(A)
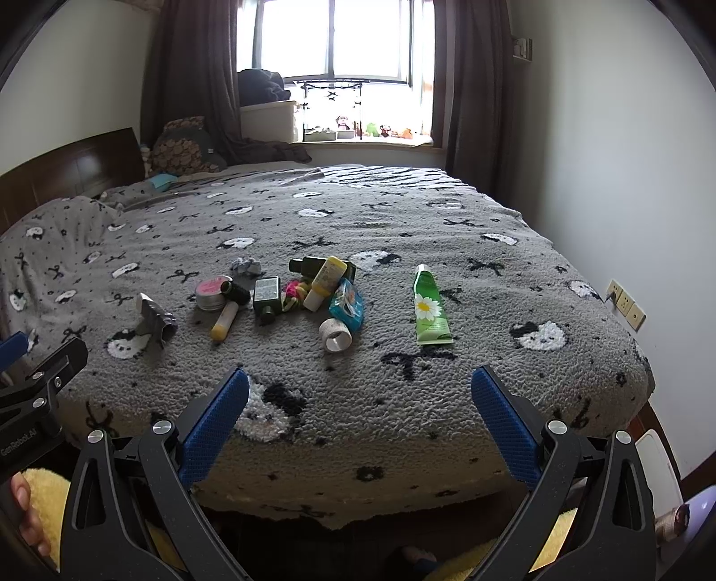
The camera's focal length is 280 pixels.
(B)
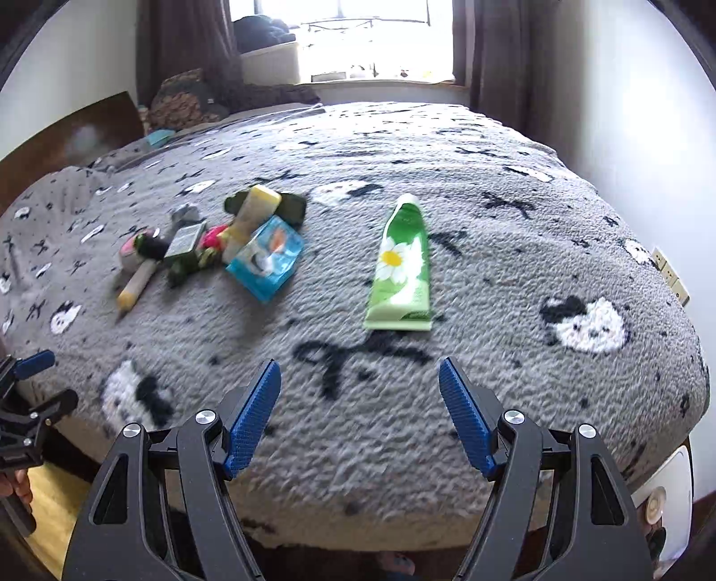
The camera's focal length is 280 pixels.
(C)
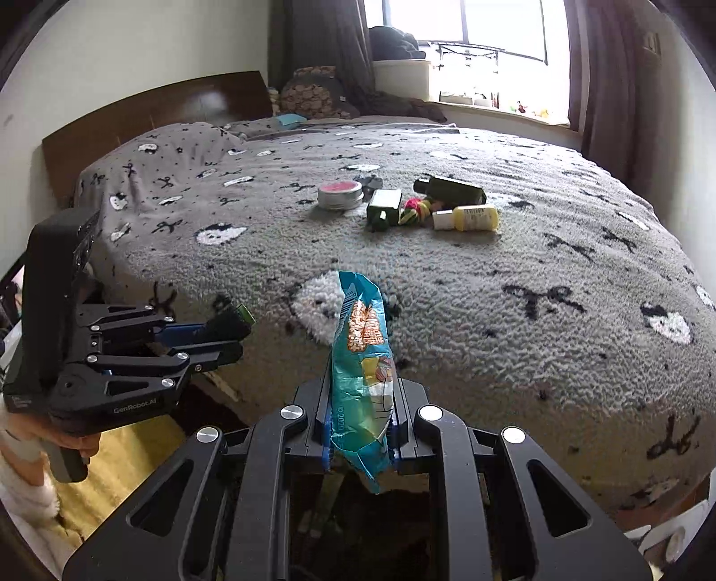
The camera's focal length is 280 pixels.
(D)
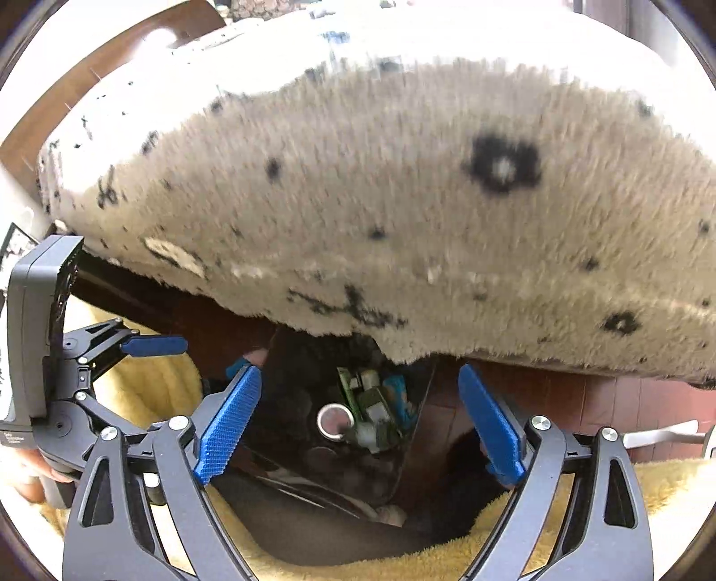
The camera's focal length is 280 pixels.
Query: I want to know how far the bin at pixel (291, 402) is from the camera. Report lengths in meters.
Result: 0.468 m
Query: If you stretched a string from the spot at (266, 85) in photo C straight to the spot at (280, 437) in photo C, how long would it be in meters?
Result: 2.122 m
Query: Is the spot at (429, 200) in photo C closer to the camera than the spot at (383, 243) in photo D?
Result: no
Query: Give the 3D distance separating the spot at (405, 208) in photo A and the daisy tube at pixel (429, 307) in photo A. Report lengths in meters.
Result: 0.448 m
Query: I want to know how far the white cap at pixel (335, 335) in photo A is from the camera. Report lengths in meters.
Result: 0.319 m
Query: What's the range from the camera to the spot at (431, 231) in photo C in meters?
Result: 0.320 m
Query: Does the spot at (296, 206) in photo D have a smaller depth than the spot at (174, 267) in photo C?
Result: yes
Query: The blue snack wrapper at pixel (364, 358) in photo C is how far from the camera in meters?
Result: 0.094 m
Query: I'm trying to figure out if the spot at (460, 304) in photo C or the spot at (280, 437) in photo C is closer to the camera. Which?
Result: the spot at (280, 437) in photo C
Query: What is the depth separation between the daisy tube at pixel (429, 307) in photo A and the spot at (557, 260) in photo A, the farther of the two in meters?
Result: 0.144 m
